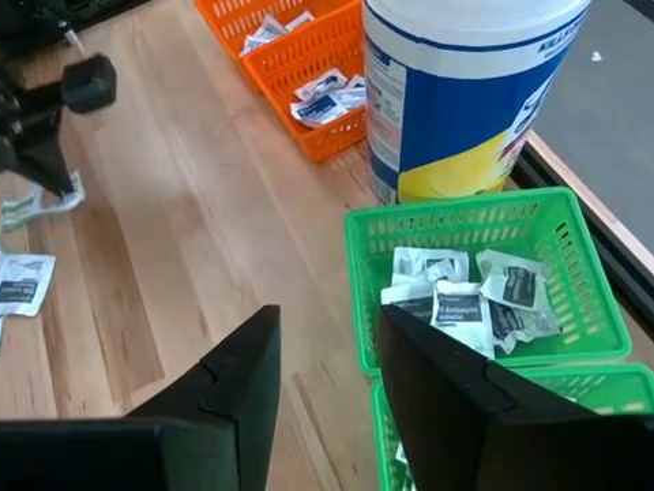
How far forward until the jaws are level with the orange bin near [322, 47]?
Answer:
35.8 cm
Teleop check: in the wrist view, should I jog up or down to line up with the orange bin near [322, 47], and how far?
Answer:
8.4 cm up
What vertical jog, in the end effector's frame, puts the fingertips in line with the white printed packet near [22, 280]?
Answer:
11.1 cm down
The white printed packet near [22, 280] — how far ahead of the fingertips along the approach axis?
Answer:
25.6 cm
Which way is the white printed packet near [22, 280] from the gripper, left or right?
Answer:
left
